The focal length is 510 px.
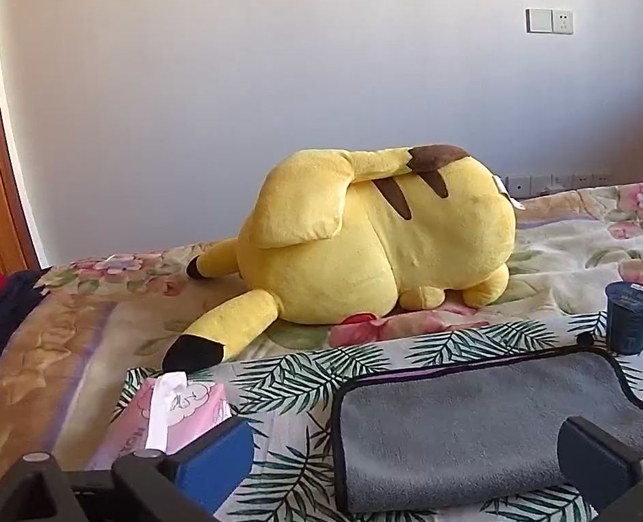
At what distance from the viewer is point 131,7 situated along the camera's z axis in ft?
4.443

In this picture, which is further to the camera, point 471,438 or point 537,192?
point 537,192

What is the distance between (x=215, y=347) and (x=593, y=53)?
59.10 inches

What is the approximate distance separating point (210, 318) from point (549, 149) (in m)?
1.353

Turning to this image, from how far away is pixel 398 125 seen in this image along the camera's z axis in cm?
151.1

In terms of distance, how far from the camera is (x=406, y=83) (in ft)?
4.787

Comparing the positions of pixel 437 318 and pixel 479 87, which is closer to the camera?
pixel 437 318

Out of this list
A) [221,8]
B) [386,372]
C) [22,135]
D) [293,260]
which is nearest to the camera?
[386,372]

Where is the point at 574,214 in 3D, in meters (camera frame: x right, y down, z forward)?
(0.454, -0.092, 0.841)

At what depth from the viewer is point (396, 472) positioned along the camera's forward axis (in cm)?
35.5

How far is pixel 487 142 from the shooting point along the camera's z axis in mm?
1522

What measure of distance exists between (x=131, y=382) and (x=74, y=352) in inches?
5.55

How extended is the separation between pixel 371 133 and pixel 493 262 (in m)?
0.981

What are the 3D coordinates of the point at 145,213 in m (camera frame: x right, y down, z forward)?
(-0.588, -0.163, 1.620)

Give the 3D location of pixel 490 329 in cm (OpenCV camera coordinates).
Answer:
(18.6, 7.6, 54.1)

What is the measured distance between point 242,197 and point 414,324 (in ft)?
3.624

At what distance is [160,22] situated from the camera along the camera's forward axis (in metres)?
1.379

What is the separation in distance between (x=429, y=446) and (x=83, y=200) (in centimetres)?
155.6

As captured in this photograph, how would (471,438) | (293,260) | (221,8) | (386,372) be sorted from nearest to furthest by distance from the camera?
1. (471,438)
2. (386,372)
3. (293,260)
4. (221,8)

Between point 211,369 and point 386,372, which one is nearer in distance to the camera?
point 386,372

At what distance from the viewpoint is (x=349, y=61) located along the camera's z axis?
1.437 meters

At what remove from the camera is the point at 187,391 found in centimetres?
42.5

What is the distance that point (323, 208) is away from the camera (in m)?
0.588
